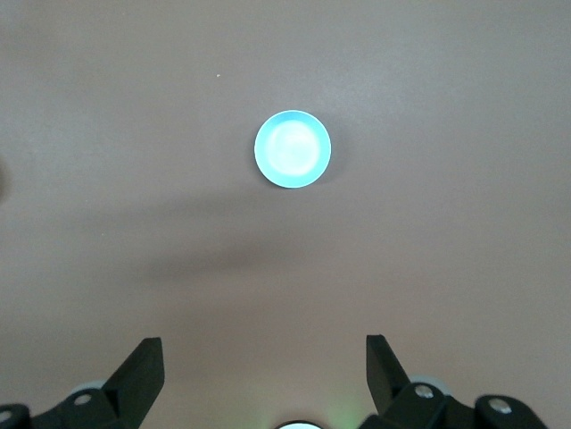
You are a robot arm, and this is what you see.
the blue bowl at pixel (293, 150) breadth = 13 centimeters
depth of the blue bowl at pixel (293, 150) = 58 centimeters
